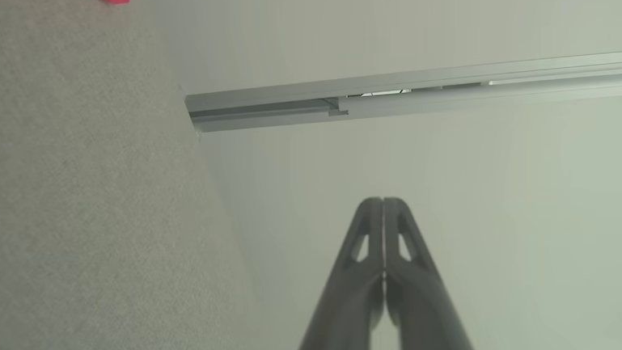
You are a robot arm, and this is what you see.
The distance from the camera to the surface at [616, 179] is 71.0 cm.
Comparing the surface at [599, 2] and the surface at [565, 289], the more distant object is the surface at [565, 289].
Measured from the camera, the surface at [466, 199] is 76.6 cm away.
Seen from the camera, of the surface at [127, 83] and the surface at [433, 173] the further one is the surface at [433, 173].
